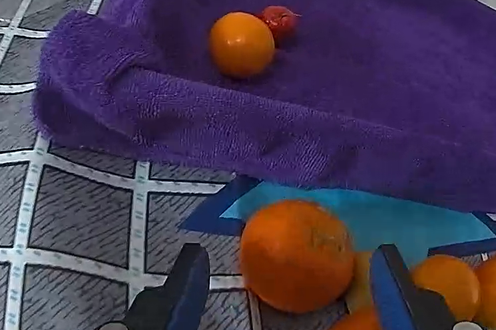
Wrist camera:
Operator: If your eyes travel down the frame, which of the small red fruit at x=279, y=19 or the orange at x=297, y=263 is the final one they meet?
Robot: The orange
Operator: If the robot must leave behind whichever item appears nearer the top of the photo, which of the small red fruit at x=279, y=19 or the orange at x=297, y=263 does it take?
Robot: The orange
